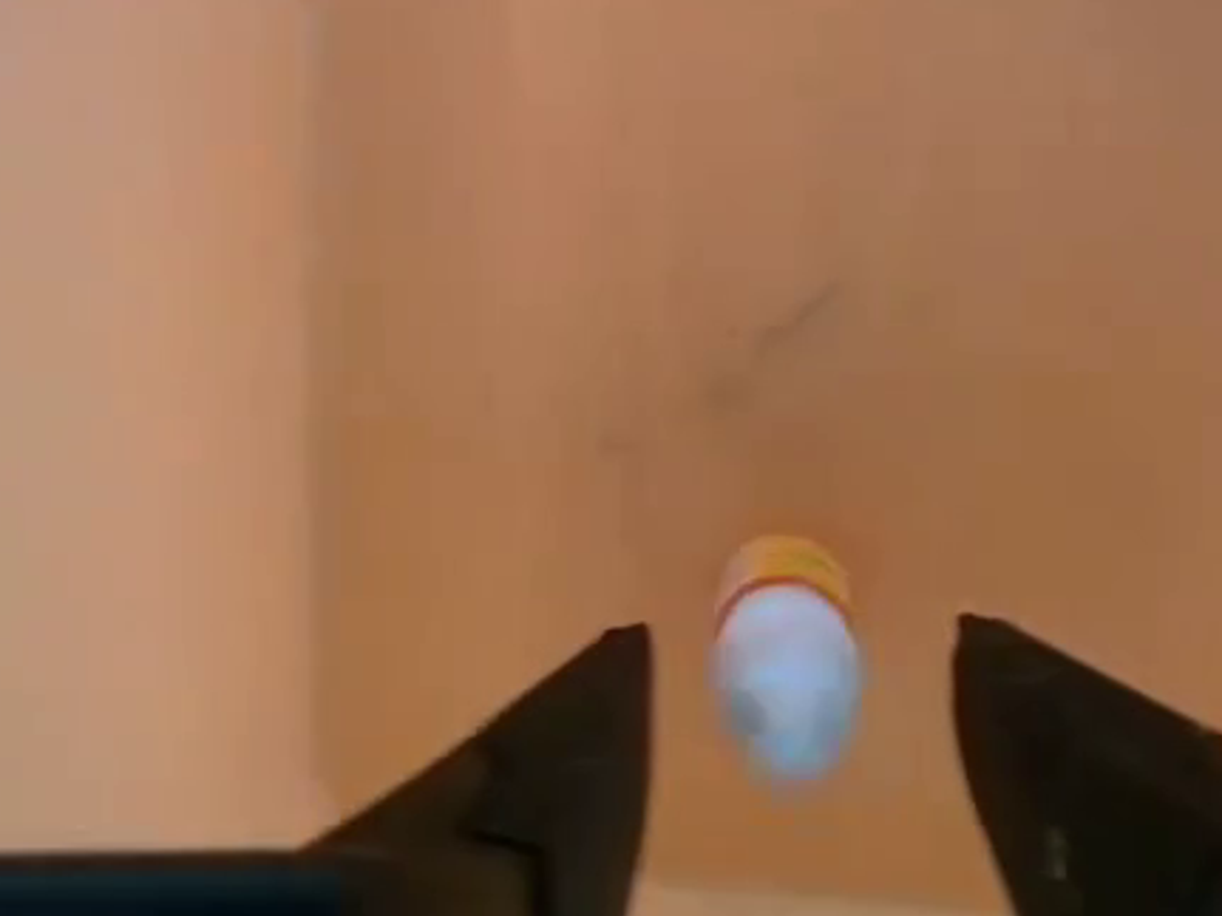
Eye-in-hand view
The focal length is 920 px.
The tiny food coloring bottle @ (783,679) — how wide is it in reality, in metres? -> Around 0.016 metres
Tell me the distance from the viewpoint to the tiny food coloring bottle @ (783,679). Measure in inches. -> Around 3.8 inches
